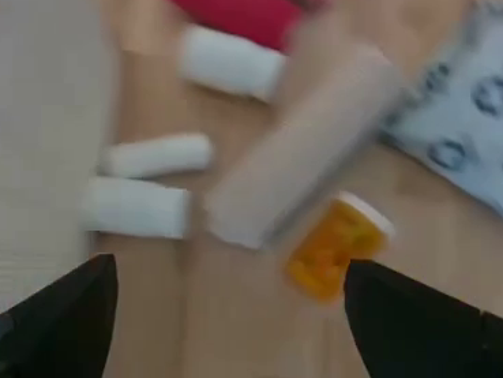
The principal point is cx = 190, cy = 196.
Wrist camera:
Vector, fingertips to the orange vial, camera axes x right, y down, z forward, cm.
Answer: [9.0, 1.1, 19.1]
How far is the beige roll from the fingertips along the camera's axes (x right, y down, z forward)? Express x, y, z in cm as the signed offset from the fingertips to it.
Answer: [6.5, -4.9, 18.3]
